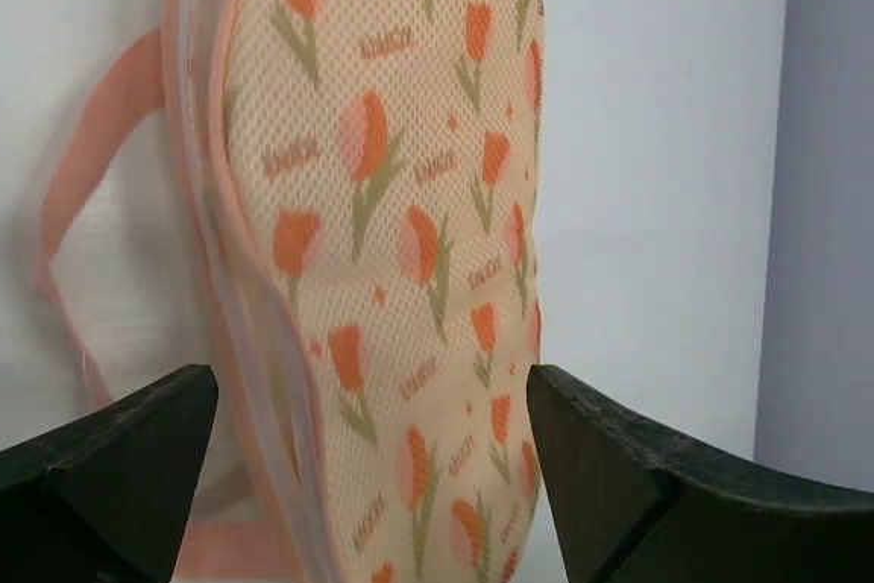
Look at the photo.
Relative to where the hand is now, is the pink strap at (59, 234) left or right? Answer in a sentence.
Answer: The lateral correction needed for the pink strap at (59, 234) is to the left.
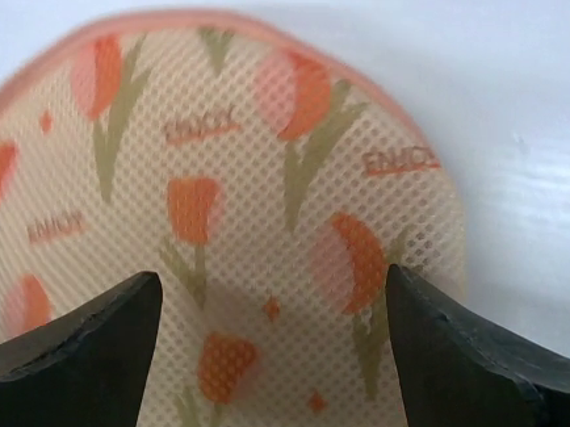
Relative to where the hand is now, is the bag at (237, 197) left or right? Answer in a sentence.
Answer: The lateral correction needed for the bag at (237, 197) is to the left.
